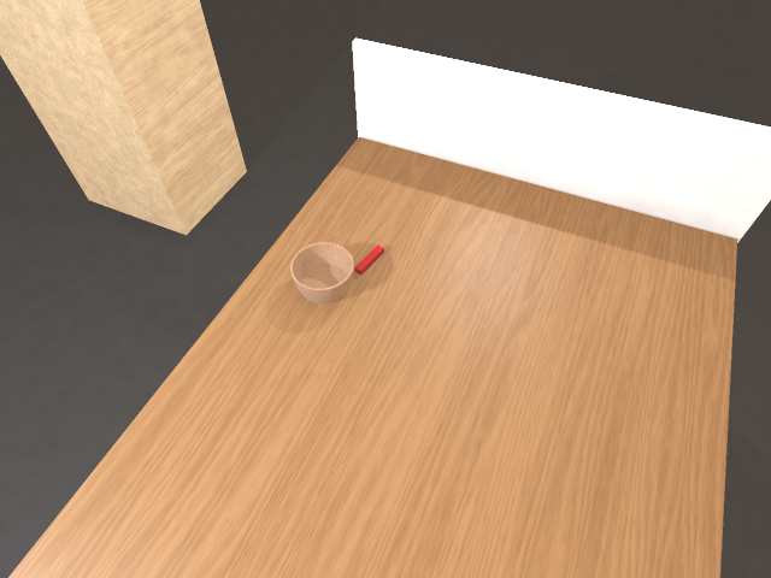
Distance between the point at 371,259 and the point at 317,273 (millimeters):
121
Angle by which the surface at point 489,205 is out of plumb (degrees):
90
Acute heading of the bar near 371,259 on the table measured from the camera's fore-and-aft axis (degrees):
37
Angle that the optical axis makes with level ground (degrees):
52
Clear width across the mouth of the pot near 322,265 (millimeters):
121
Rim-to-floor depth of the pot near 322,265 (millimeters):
56
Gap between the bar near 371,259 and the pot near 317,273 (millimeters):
12
